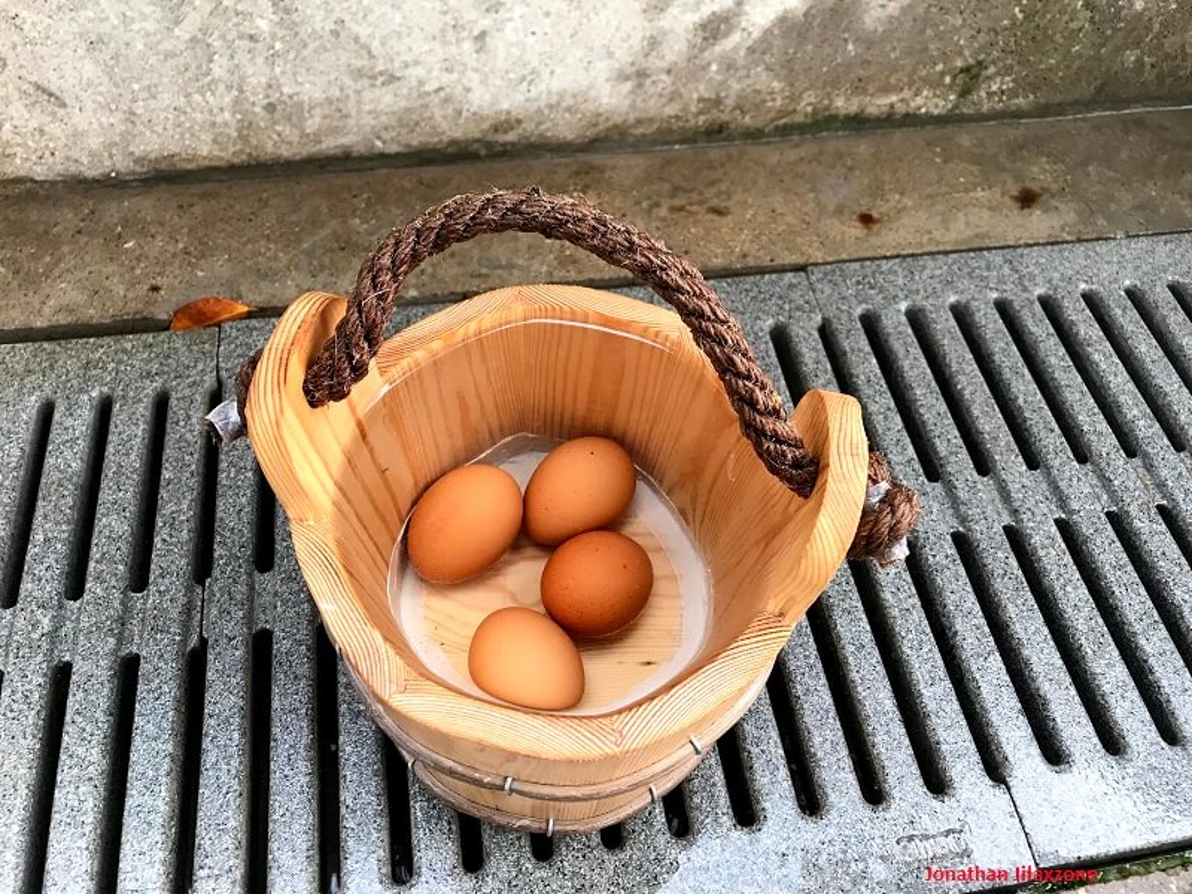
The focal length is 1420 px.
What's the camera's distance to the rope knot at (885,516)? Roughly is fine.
20 in
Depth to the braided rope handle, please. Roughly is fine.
20 in
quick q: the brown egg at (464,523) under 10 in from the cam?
no
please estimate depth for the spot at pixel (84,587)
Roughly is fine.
26 in
